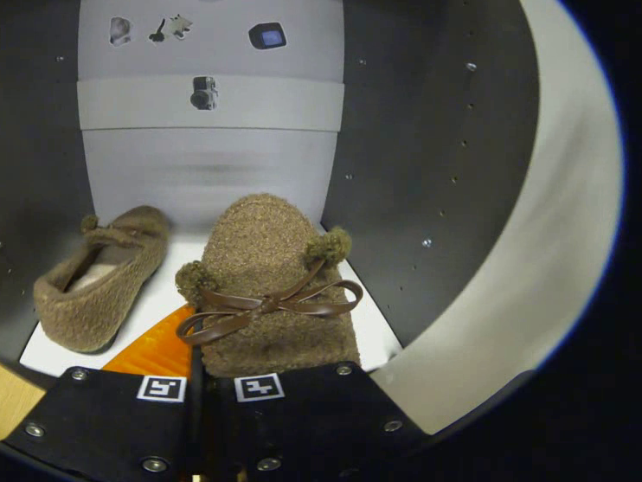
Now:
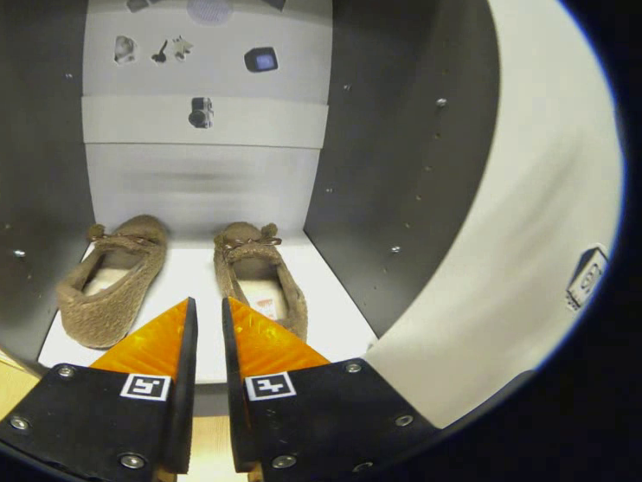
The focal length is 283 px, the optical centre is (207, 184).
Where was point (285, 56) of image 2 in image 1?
[293, 32]
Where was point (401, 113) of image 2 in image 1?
[425, 84]
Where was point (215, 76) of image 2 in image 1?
[218, 54]
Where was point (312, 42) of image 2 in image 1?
[322, 17]
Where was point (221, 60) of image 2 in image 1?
[224, 37]
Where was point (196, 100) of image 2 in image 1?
[198, 80]
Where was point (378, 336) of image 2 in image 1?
[403, 344]
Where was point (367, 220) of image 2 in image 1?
[392, 209]
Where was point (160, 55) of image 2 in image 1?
[158, 35]
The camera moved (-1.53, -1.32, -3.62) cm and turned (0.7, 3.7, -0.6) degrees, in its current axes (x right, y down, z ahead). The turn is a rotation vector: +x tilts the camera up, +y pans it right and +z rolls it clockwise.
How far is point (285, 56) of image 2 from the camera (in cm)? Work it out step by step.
Same point in image 1: (293, 32)
Lens distortion: too large to triangulate
Depth by eye ~ 33.7 cm
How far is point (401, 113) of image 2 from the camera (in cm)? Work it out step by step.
Same point in image 1: (425, 84)
Lens distortion: too large to triangulate
Depth by eye ~ 21.4 cm
